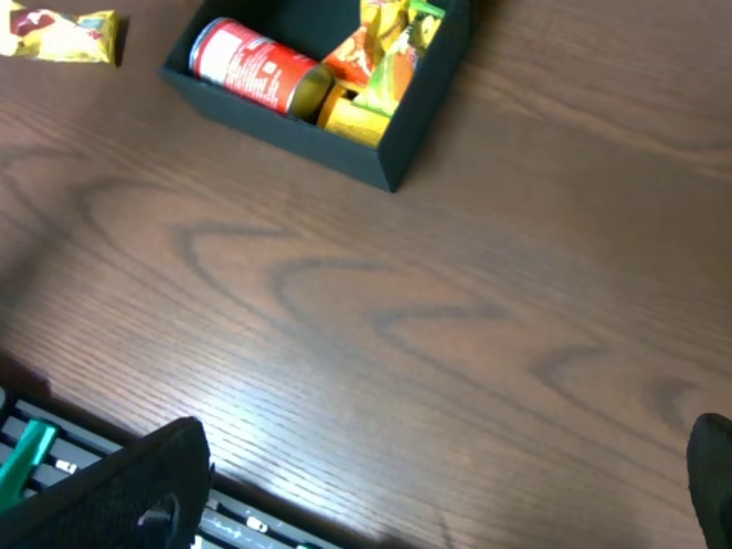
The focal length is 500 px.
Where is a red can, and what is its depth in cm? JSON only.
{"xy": [247, 63], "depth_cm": 39.4}
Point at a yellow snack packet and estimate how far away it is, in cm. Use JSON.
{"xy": [46, 35], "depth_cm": 46.2}
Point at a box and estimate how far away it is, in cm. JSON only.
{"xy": [325, 28], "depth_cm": 47.8}
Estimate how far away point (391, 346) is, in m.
0.41
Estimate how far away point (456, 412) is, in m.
0.39
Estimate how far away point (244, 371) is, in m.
0.41
